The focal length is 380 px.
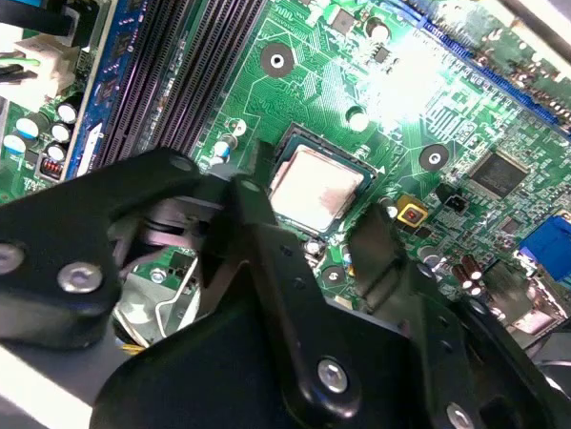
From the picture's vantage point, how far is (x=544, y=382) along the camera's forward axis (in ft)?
0.31

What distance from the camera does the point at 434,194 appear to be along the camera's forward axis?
0.17m

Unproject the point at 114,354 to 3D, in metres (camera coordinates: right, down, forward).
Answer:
(-0.030, 0.024, 0.066)

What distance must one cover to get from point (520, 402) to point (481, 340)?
0.02 m

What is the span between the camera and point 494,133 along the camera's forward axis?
0.492 feet

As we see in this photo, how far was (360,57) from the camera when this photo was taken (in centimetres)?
13.4

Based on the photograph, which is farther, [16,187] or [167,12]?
[16,187]

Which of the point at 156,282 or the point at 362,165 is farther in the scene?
the point at 156,282

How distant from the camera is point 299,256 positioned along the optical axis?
0.09 meters

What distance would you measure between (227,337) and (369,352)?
3.2 cm

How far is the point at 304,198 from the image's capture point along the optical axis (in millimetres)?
160

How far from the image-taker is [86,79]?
0.14 metres

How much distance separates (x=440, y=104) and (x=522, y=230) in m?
0.08

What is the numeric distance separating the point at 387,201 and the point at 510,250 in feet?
0.24

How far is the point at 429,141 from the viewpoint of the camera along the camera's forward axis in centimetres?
15.2

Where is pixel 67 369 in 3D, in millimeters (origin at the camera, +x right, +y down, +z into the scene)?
(-35, 25, 61)

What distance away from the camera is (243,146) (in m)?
0.15

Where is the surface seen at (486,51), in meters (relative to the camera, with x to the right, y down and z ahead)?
(0.053, -0.043, 0.099)

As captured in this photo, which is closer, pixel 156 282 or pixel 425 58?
pixel 425 58

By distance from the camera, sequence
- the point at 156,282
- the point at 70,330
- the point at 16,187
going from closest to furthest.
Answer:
the point at 70,330 < the point at 16,187 < the point at 156,282

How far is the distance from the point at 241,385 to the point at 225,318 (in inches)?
0.56

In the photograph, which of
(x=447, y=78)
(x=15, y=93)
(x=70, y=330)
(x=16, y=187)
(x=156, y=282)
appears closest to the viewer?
(x=70, y=330)
